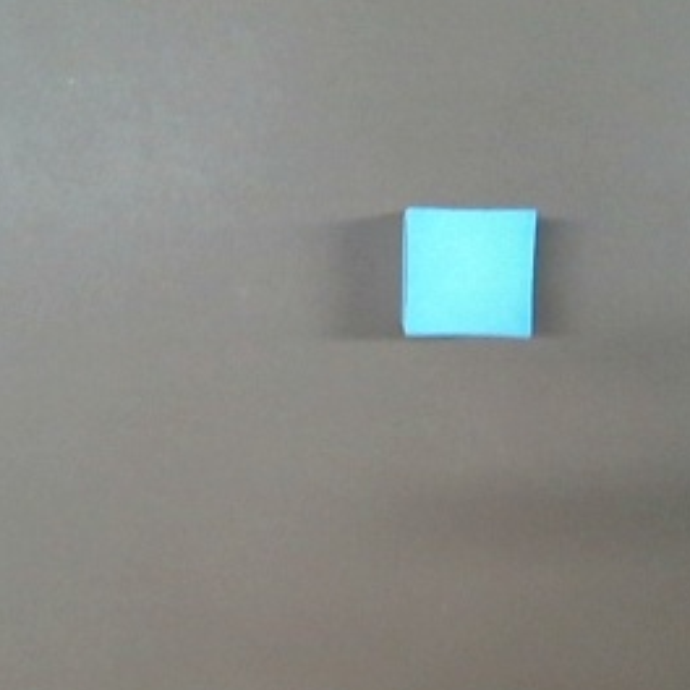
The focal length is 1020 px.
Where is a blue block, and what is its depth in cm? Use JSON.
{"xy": [466, 254], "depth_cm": 48.1}
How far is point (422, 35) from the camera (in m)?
0.52
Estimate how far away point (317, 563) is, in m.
0.57
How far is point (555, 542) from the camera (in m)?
0.57
